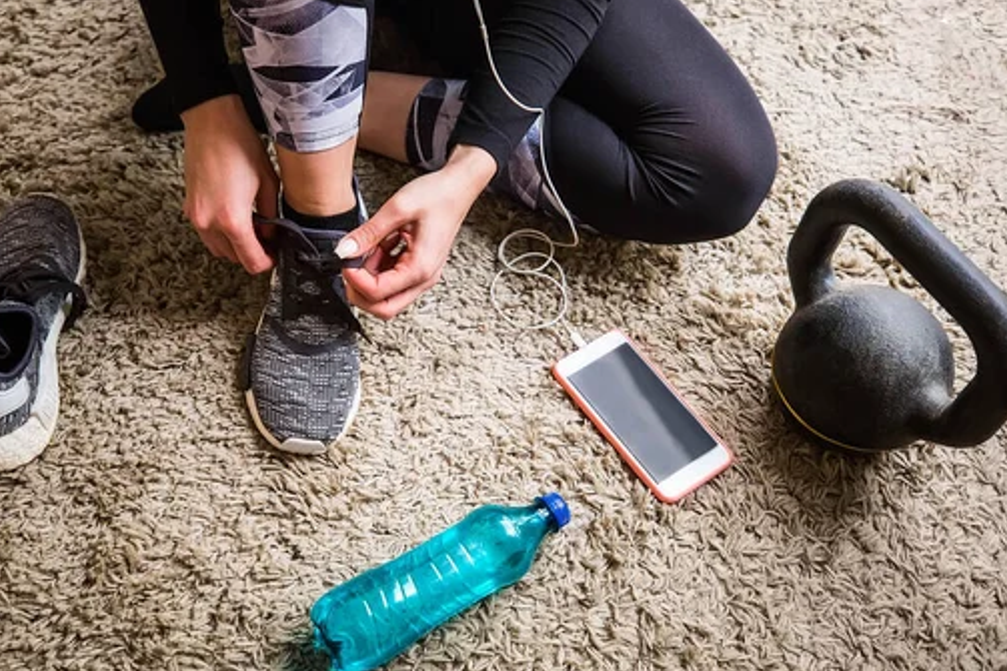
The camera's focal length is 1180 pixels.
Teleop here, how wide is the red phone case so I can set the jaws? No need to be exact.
around 7 cm
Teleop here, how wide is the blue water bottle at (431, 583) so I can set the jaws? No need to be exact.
around 6 cm
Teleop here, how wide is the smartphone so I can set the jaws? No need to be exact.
around 7 cm
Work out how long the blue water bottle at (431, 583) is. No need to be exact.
around 21 cm
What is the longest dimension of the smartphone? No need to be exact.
around 15 cm
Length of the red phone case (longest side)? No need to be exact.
around 16 cm
